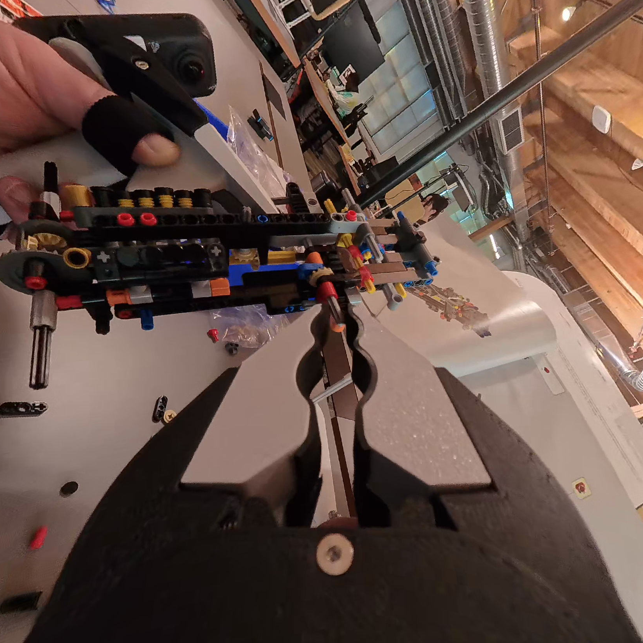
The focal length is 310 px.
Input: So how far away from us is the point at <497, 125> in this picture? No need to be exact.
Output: 194 inches
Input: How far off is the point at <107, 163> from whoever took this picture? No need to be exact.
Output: 7 inches
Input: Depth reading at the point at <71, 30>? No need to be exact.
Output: 7 inches
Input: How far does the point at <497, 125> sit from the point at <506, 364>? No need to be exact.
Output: 240 inches
